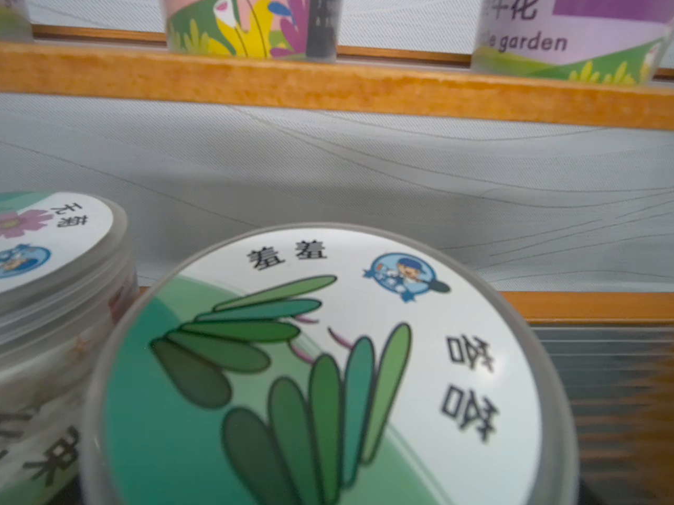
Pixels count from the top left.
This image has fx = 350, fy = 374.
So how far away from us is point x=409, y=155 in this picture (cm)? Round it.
41
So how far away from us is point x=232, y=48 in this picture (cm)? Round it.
9
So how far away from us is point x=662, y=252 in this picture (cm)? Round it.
53
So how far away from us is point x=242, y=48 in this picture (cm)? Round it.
9
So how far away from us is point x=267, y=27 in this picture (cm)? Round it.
9
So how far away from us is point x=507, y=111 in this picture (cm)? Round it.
8
